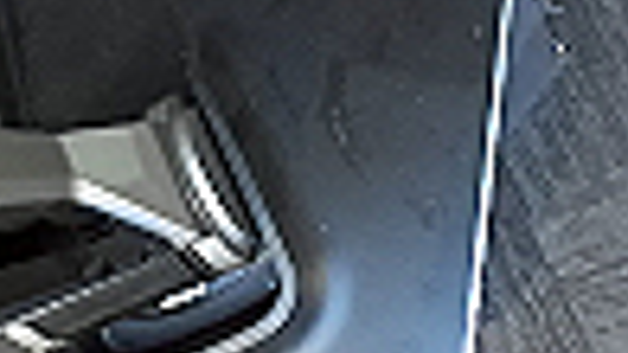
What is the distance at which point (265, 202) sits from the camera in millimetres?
408

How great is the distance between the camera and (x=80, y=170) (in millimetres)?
257

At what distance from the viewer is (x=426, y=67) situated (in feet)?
1.30

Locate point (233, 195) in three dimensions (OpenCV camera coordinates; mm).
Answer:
(-54, 13, 373)

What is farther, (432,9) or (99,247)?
(432,9)

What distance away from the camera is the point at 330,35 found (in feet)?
1.35

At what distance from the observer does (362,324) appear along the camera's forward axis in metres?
0.39

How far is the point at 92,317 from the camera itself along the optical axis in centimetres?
37.5

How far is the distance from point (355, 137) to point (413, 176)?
0.05 metres

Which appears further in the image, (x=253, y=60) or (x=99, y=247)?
(x=253, y=60)

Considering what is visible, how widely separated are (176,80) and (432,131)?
212mm

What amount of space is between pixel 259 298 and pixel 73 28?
0.993 feet

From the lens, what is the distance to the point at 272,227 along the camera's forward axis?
39.1 centimetres

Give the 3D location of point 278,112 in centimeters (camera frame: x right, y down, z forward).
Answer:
(-2.7, -4.7, 41.3)

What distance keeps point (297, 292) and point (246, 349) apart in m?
0.06

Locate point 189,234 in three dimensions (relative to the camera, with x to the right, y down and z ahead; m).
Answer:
(-0.071, 0.033, 0.311)

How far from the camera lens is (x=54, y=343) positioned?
40.1 cm

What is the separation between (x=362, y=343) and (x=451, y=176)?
127 millimetres

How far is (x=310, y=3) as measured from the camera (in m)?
0.42

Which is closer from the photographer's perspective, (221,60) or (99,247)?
(99,247)

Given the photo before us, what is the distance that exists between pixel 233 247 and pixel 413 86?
164mm
